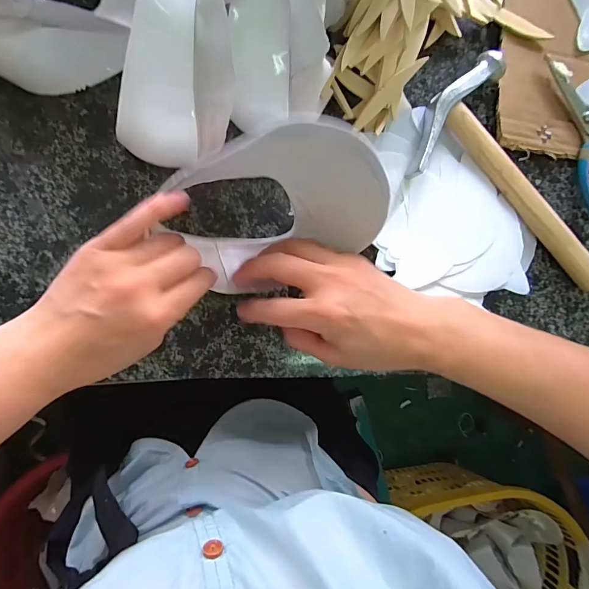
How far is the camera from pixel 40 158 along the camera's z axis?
0.29m

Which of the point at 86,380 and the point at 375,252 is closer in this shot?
the point at 86,380

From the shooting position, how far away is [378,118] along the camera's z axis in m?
0.33

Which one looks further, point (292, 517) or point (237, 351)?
point (237, 351)

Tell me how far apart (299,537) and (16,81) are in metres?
0.40

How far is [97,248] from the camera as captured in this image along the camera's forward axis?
219mm

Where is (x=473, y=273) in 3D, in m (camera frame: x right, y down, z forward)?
(0.159, -0.022, 0.347)

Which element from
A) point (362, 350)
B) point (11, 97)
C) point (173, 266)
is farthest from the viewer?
point (11, 97)

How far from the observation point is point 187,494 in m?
0.30

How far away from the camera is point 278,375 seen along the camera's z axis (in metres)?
0.34

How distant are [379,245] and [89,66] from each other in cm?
29.6

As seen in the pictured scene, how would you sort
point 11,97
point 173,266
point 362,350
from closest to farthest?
1. point 173,266
2. point 362,350
3. point 11,97

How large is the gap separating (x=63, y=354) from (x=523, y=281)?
38.5 cm

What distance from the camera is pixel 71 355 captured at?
211 mm

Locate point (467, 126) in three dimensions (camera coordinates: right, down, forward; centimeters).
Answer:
(15.8, -15.8, 34.3)

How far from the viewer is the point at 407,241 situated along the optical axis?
13.45 inches

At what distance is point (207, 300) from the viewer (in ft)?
1.06

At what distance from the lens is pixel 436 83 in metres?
0.36

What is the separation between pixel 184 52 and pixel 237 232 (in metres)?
0.14

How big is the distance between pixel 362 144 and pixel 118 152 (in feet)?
0.69

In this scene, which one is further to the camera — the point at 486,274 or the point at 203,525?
the point at 486,274

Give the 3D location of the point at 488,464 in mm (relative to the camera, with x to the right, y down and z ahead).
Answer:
(571, 496, 1200)

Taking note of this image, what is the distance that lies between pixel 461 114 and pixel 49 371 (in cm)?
38.8
